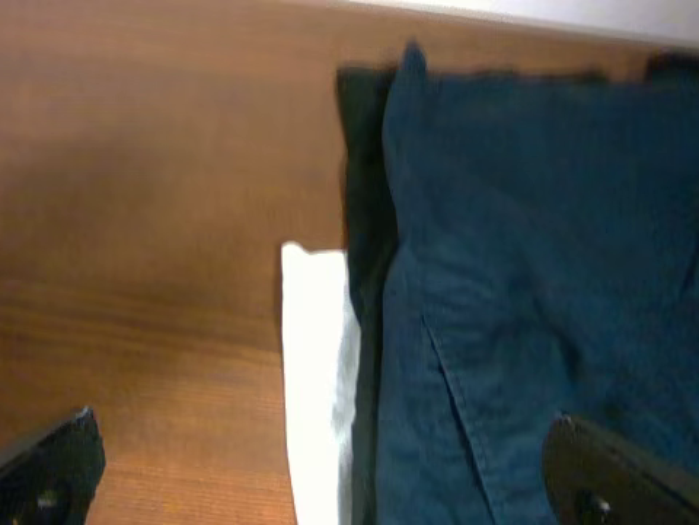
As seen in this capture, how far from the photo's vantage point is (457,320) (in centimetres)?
29.5

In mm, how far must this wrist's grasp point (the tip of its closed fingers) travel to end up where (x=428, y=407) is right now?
185

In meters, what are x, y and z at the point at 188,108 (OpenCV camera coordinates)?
(-0.141, -0.135, 0.405)

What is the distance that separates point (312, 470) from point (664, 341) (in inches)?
9.03

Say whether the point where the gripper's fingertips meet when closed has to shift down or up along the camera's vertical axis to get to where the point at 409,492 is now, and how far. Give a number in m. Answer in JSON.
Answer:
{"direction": "down", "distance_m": 0.086}

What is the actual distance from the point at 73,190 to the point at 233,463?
236 millimetres

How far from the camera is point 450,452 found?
0.259 meters

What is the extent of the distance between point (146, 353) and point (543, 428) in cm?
23.7

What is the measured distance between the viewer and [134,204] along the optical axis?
0.346 m

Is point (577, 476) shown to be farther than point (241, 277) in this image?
No

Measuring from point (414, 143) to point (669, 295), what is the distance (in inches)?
7.86

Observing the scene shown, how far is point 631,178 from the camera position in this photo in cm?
37.7

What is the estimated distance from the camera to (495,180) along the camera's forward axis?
0.361 m

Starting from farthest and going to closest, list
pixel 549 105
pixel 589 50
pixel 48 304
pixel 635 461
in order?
pixel 589 50, pixel 549 105, pixel 48 304, pixel 635 461

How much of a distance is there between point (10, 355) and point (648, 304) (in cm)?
40.5

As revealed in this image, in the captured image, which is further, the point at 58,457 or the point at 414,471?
the point at 414,471

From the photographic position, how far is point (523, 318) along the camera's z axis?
0.304 meters

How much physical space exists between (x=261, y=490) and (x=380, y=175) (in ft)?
0.767

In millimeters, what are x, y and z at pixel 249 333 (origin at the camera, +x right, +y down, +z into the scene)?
(-65, 46, 305)

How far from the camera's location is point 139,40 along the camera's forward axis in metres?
0.444

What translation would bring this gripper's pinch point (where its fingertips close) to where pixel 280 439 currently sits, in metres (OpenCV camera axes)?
(-0.035, 0.069, 0.179)

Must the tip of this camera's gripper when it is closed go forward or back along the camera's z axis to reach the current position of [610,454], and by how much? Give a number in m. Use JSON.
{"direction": "back", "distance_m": 0.018}

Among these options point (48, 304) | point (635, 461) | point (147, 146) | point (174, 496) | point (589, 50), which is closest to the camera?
point (635, 461)

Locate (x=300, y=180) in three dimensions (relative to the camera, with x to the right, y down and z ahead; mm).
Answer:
(-40, -66, 378)

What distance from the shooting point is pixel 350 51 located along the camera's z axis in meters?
0.471

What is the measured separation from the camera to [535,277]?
320mm

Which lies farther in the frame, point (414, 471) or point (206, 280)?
point (206, 280)
